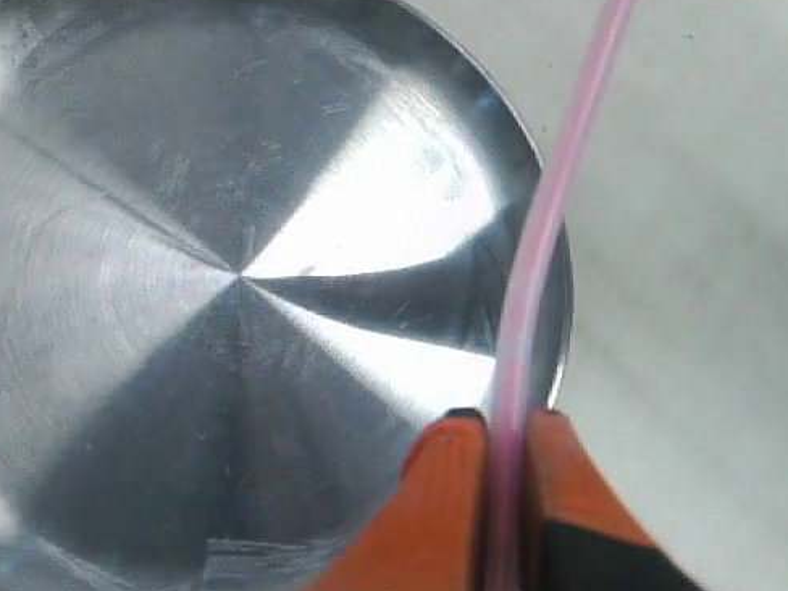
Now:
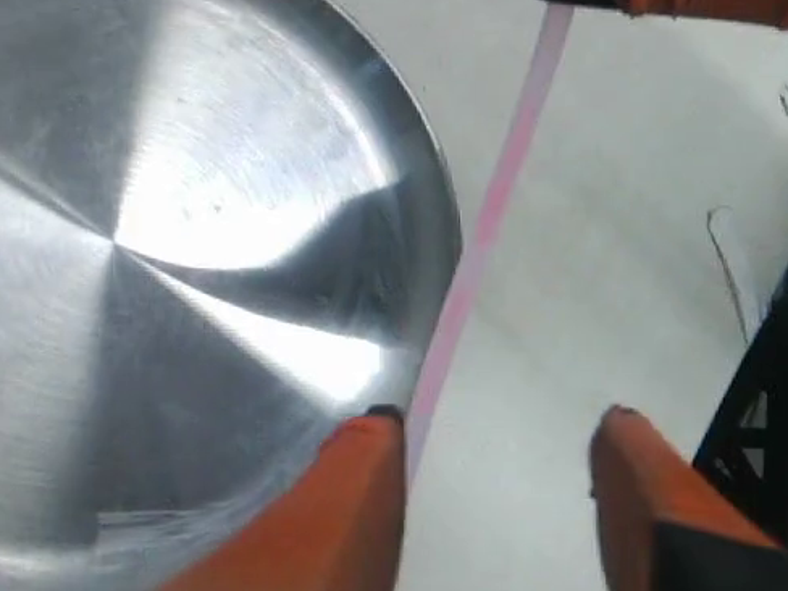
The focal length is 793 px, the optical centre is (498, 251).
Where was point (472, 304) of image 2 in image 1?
[587, 353]
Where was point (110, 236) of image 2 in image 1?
[236, 269]
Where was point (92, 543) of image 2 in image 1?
[200, 569]
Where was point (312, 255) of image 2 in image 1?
[426, 295]
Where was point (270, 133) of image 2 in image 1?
[392, 171]
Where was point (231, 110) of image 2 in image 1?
[357, 149]
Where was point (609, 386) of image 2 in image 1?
[735, 452]
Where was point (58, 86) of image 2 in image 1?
[200, 124]
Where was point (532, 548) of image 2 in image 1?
out of view
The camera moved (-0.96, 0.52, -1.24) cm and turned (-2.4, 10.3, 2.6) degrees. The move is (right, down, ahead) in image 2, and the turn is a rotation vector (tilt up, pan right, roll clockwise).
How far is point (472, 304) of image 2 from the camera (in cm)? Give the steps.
Match in image 1: (587, 353)
Lens distortion: small
Corrected for the turn = (587, 353) rotated by (2.4, -10.3, -2.6) degrees = (448, 318)
Shift in x = 448 − 472 = -24 px
Pixels from centre = 448 − 498 = -50 px
Depth = (focal length × move right − pixels from centre × move ahead) ÷ shift = (793 × (-0.96) − (-50) × (-1.24)) ÷ (-24) = (-761.28 − 62) ÷ (-24) = -823.28 ÷ (-24) = 34.3 cm
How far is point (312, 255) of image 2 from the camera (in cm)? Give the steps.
Match in image 1: (426, 295)
Lens distortion: small
Corrected for the turn = (426, 295) rotated by (2.4, -10.3, -2.6) degrees = (280, 269)
Shift in x = 280 − 312 = -32 px
Pixels from centre = 280 − 498 = -218 px
Depth = (focal length × move right − pixels from centre × move ahead) ÷ shift = (793 × (-0.96) − (-218) × (-1.24)) ÷ (-32) = (-761.28 − 270.32) ÷ (-32) = -1031.6 ÷ (-32) = 32.2 cm
